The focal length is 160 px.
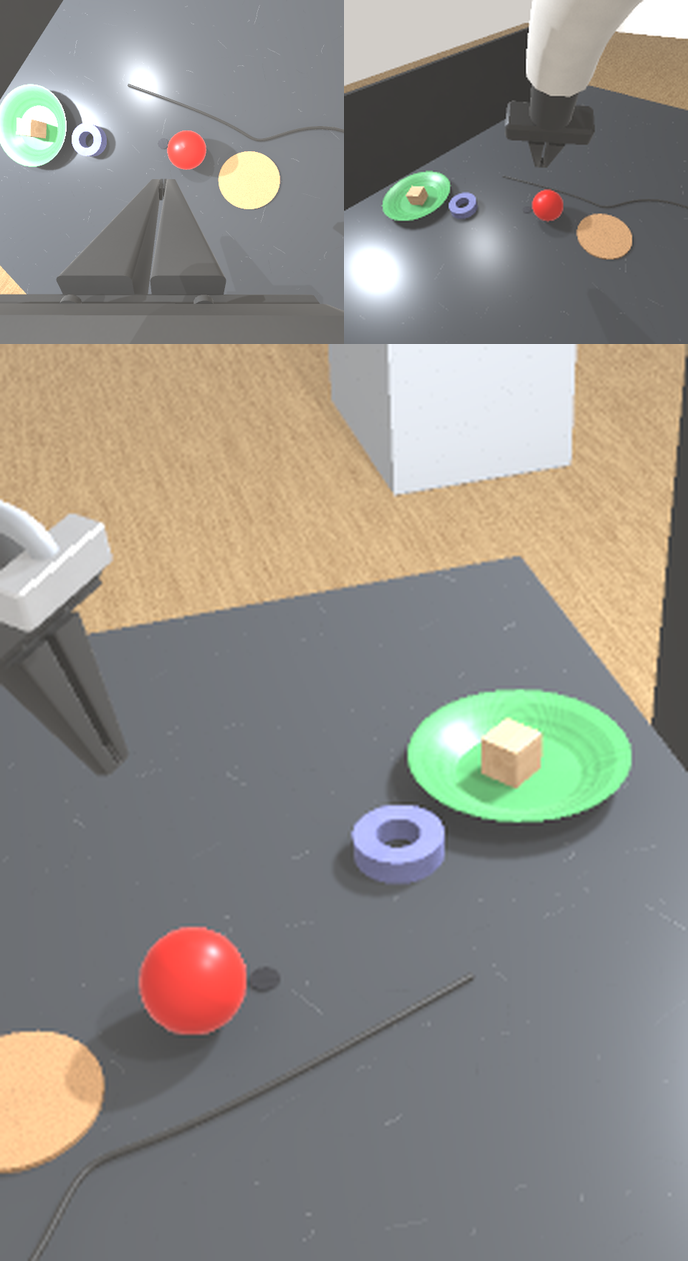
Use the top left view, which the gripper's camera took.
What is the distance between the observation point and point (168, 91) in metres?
0.306

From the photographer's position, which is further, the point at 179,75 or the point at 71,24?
the point at 71,24

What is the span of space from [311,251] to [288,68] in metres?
0.320

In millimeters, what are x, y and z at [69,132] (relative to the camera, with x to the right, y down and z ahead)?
(-215, -84, 346)

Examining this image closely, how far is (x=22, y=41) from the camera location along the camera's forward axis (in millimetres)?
454

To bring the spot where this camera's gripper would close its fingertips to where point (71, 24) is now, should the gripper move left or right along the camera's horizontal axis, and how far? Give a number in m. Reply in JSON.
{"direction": "left", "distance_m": 0.197}

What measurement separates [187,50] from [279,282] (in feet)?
1.508

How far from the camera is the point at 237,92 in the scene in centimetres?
28.6

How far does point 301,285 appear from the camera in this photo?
0.940 feet

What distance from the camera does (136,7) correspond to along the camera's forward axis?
1.008ft

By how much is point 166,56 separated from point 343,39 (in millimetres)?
291

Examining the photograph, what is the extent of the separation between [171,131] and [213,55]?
15.4 cm

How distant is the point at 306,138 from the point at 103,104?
0.382 m

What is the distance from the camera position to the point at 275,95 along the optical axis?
276 mm

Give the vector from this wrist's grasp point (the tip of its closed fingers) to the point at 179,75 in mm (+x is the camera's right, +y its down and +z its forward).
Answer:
(21, -193, 168)

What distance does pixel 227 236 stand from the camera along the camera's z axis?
303 mm

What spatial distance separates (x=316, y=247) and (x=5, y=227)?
2.152ft

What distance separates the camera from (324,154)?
10.56 inches

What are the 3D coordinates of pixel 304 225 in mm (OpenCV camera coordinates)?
(234, 93, 280)

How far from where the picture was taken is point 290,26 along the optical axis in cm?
26.6

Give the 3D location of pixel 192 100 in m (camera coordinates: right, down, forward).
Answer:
(0.040, -0.134, 0.300)
